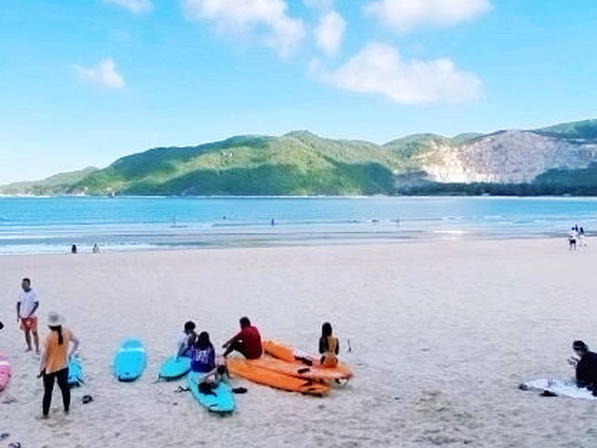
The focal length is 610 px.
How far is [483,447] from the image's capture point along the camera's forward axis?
770cm

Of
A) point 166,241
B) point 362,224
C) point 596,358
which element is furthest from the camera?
point 362,224

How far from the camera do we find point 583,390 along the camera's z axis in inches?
389

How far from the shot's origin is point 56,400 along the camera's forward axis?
29.4 ft

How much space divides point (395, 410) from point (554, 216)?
254ft

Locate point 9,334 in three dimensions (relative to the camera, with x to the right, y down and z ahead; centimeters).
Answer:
(-654, 246, 1313)

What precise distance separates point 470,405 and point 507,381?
1.61 meters

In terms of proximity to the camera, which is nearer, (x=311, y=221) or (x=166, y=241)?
(x=166, y=241)

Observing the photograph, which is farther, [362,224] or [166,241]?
[362,224]

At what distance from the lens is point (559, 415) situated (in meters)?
8.92

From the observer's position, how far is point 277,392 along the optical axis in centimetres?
961

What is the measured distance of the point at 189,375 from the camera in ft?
32.6

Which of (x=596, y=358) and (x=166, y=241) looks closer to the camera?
(x=596, y=358)

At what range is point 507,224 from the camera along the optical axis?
66.2m

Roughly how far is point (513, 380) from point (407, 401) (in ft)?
7.24

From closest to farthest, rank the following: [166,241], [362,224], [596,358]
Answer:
[596,358] < [166,241] < [362,224]

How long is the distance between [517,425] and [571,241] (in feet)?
101

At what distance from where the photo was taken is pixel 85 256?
30605mm

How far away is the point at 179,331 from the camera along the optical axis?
14056 millimetres

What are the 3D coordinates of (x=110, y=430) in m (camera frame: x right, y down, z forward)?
(-2.47, 2.63, 7.88)

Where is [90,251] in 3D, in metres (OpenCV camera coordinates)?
(-12.08, 1.52, 33.89)

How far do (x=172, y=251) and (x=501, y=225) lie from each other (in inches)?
1560

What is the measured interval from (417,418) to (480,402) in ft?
3.99
